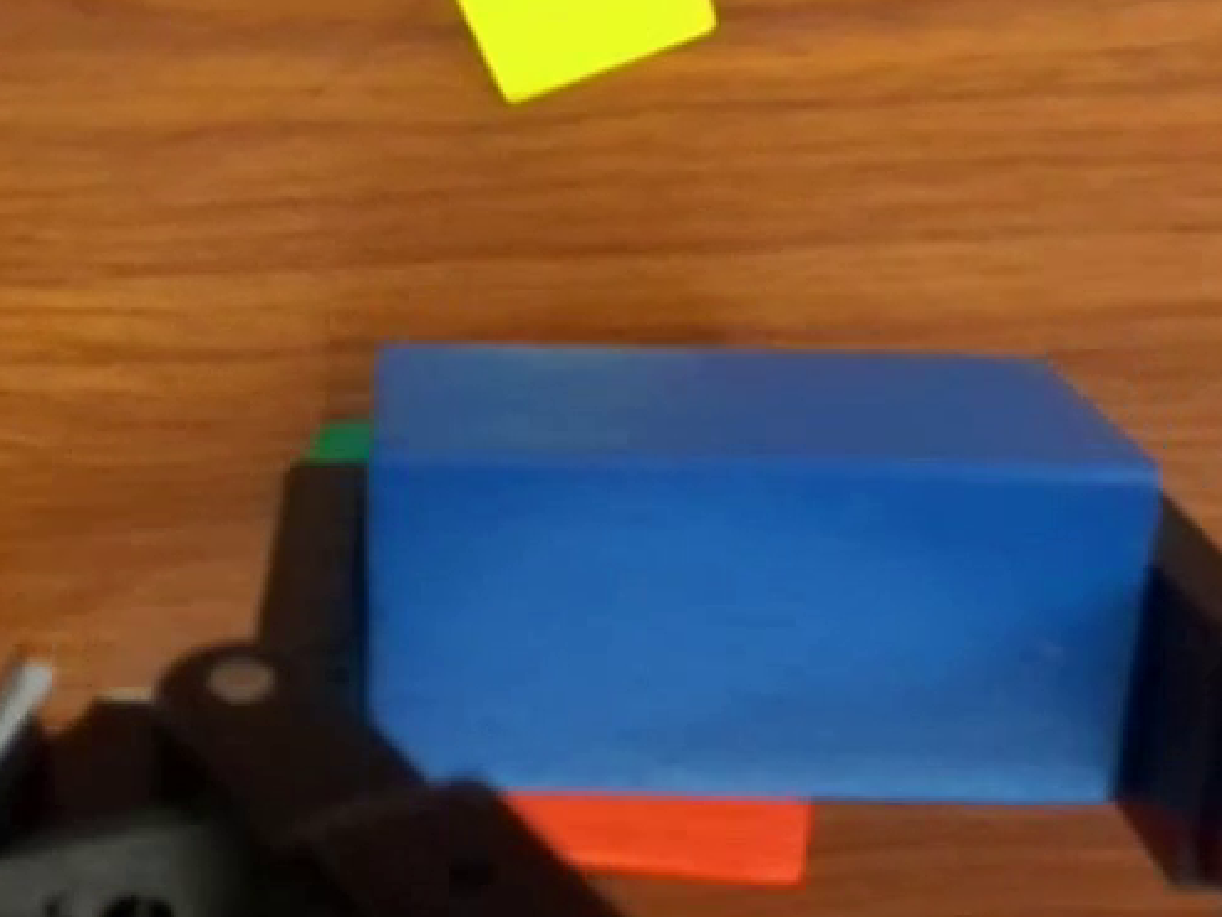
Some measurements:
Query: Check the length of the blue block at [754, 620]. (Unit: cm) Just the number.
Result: 6
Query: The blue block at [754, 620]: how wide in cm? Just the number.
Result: 4
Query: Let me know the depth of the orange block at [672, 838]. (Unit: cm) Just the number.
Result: 22
